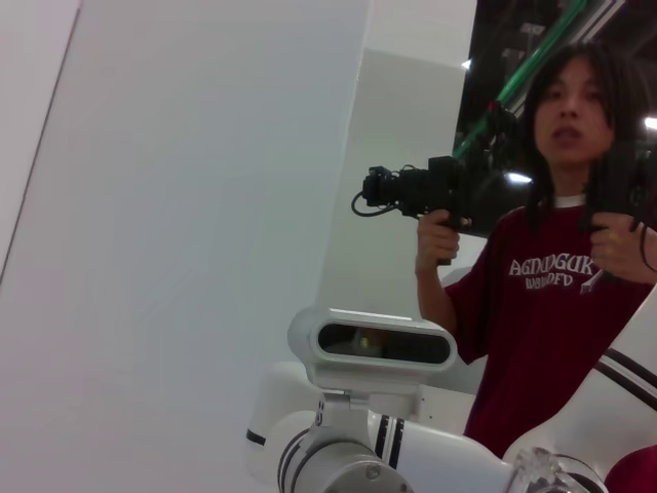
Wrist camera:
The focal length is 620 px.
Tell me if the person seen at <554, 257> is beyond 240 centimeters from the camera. No
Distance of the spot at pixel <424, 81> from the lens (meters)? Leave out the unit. 1.893
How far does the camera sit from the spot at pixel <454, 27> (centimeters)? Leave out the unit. 193.1
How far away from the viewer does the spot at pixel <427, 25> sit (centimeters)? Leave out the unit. 192.3
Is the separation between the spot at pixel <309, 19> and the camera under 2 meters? Yes
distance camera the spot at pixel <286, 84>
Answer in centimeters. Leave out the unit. 87.7
